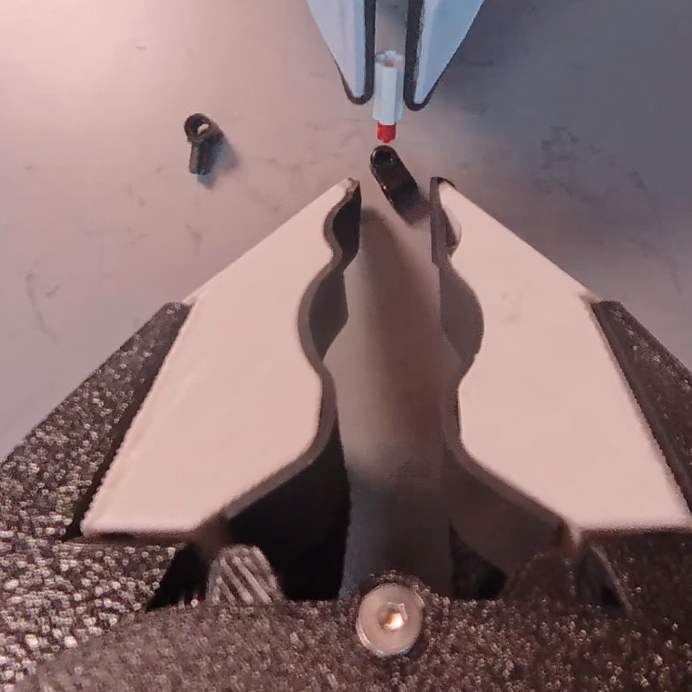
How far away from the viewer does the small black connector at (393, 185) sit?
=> 6 inches
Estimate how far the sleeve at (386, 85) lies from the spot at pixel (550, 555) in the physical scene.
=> 4 inches
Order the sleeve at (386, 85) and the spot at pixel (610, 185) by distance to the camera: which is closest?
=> the sleeve at (386, 85)
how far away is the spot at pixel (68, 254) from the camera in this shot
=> 6 inches
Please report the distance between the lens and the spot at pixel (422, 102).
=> 5 inches
